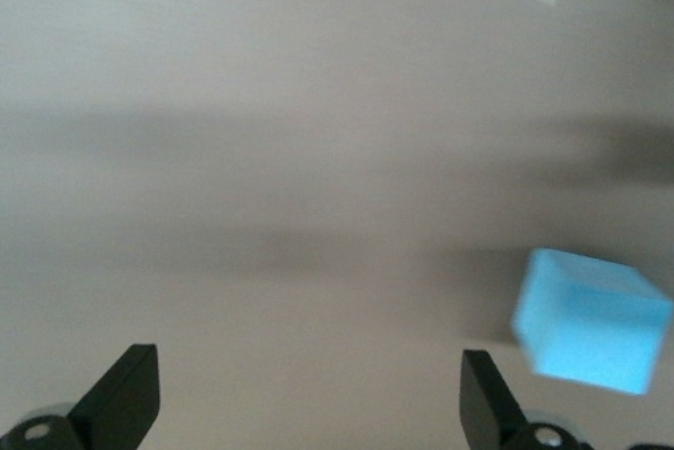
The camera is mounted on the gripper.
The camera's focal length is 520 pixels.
Width of the blue block please.
(A) 4.4 cm (B) 1.2 cm (C) 8.5 cm (D) 2.3 cm
Answer: (C)
